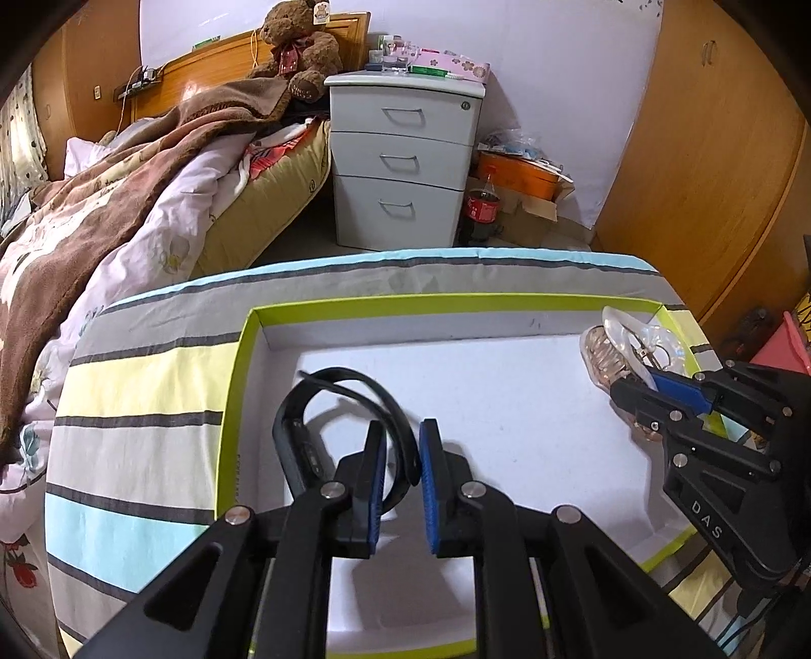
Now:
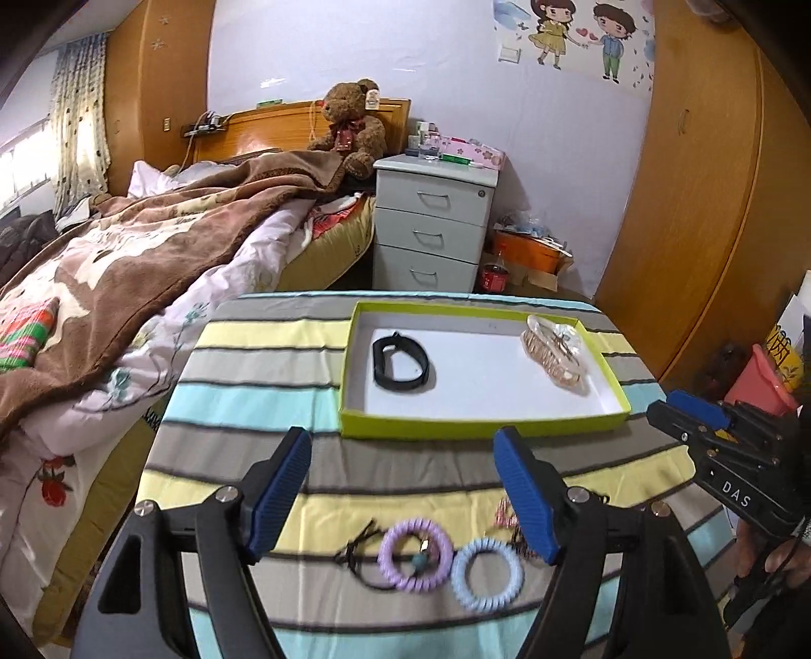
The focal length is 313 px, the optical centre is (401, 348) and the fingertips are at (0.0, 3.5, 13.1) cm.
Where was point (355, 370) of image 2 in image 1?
[261, 458]
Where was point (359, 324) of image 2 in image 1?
[263, 352]
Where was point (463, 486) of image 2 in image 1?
out of view
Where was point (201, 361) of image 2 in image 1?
[60, 447]
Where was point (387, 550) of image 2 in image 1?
out of view
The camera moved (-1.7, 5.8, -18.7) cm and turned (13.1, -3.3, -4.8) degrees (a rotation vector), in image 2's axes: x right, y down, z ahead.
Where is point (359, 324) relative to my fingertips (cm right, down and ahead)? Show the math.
Same point in image 1: (263, 352)
Lens distortion: small
Corrected for the turn = (263, 352) rotated by (-13.1, 3.3, 4.8) degrees = (278, 413)
Parallax in y = 413 − 324 = 89 px
Pixels from centre = 413 − 348 = 65 px
Depth = (focal length × move down − pixels from centre × move ahead) ÷ parallax = (313 × 5.8 − 65 × (-18.7)) ÷ 89 = (1815.4 − (-1215.5)) ÷ 89 = 3030.9 ÷ 89 = 34.1 cm
Right of the camera = (x − centre x) × depth ÷ focal length = (359 − 401) × 34.1 ÷ 313 = -4.6 cm
Down from the camera = (y − centre y) × depth ÷ focal length = (324 − 348) × 34.1 ÷ 313 = -2.6 cm
From the fingertips = (right, down, depth) − fingertips = (-4.6, -2.6, 34.1) − (0.0, 3.5, 13.1) = (-4.6, -6.1, 21.0) cm
Would the fingertips close on that exact spot? no
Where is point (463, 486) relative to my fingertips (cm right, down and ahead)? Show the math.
Same point in image 1: out of view, so can't triangulate
Estimated depth ≈ 21.9 cm
Right of the camera ≈ 4.8 cm
Down from the camera ≈ 10.5 cm
From the fingertips = (right, down, depth) − fingertips = (4.8, 10.5, 21.9) − (0.0, 3.5, 13.1) = (4.8, 7.0, 8.8) cm
Would the fingertips close on that exact spot? no
